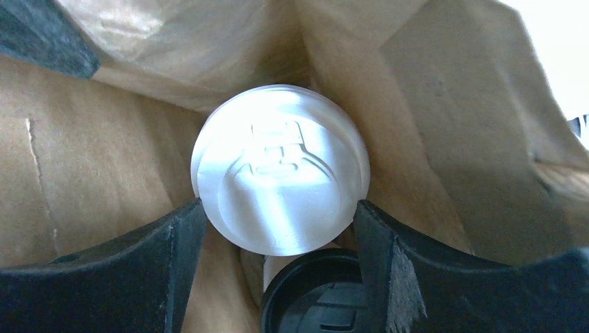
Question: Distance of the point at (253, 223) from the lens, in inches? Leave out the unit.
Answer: 6

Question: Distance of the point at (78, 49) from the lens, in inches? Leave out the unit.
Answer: 3

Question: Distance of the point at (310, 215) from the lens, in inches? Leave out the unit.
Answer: 6

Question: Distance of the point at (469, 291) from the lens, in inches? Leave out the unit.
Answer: 2

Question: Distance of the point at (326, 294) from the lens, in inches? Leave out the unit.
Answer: 7

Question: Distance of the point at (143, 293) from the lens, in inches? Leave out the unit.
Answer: 3

